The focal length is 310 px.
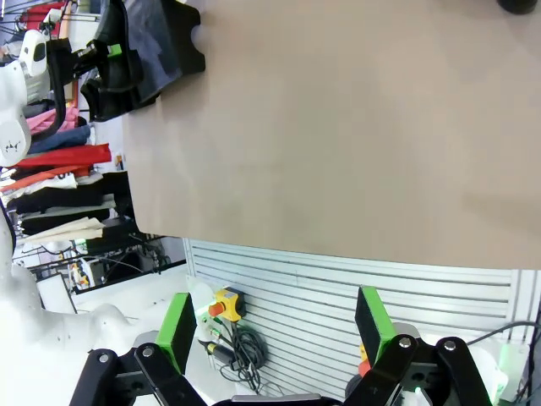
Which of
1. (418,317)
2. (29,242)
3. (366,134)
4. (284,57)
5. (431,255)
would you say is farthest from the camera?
(29,242)

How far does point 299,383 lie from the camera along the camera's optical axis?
0.790 m

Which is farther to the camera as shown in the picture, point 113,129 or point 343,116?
point 113,129

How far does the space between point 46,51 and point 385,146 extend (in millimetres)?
554

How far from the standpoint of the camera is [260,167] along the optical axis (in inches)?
21.31

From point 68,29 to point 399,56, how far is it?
3.203m

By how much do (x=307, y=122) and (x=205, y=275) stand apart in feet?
2.357

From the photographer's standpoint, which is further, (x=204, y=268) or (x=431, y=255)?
(x=204, y=268)

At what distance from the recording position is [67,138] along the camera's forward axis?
5.355 feet

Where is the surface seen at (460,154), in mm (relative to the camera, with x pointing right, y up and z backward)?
(224, 66, -310)

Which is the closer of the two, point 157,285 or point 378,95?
point 378,95

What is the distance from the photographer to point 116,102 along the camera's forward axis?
2.338 feet

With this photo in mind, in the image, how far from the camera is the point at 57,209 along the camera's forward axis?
1.614 meters

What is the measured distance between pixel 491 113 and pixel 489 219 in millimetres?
123

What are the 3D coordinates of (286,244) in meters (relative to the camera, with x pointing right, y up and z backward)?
(0.029, -0.059, -0.534)

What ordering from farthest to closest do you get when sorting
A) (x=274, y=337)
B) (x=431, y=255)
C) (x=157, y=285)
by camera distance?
1. (x=157, y=285)
2. (x=274, y=337)
3. (x=431, y=255)

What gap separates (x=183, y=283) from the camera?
1.171m

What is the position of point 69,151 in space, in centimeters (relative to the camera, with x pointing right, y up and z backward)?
(-129.5, 37.6, -165.9)

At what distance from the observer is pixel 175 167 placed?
2.463 ft

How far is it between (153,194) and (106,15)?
53.3cm

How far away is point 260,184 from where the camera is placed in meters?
0.550

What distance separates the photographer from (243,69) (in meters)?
0.523

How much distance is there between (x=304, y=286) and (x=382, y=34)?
1.822 feet
